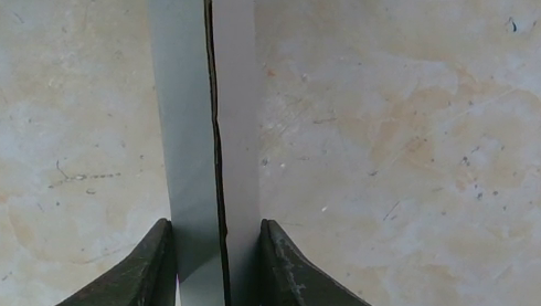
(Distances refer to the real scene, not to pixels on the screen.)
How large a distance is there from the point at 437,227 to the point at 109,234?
6.13 inches

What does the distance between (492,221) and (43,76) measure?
0.216m

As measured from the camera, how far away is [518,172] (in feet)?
0.757

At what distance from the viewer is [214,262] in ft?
0.389

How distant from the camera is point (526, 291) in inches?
9.99

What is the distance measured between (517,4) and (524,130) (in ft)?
0.185

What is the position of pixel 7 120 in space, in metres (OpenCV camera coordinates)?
(-0.111, -0.013, 0.192)

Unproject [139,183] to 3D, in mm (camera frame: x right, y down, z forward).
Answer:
(-59, 14, 209)

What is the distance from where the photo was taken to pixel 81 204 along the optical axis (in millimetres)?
208

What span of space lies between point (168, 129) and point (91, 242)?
125 mm

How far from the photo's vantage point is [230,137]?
4.38 inches

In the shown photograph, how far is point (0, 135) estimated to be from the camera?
19.4cm

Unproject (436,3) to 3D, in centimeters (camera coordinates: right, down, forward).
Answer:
(6.7, -6.1, 20.0)

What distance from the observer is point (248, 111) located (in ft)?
0.386

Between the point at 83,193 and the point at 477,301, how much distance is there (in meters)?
0.204

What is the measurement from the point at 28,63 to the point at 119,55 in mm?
37

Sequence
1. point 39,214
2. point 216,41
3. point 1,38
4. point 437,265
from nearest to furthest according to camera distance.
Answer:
point 216,41, point 1,38, point 39,214, point 437,265

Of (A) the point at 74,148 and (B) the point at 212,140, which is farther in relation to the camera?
(A) the point at 74,148

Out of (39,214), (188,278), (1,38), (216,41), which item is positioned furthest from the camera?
(39,214)

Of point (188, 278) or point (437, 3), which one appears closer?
point (188, 278)

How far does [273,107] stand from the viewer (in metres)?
0.206

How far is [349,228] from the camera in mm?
229

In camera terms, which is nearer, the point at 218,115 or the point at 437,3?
the point at 218,115
